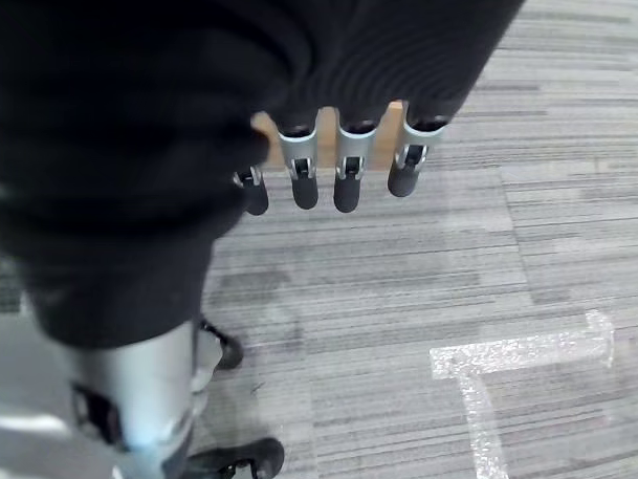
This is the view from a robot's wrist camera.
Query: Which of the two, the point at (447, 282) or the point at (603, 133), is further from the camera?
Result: point at (603, 133)
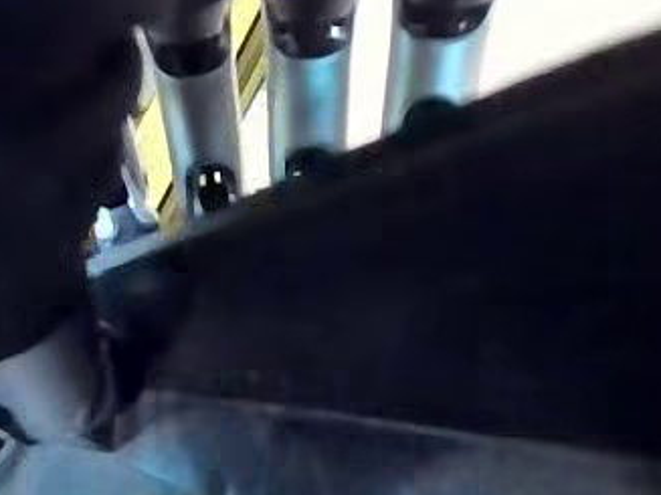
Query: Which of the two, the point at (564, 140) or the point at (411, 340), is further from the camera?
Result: point at (411, 340)
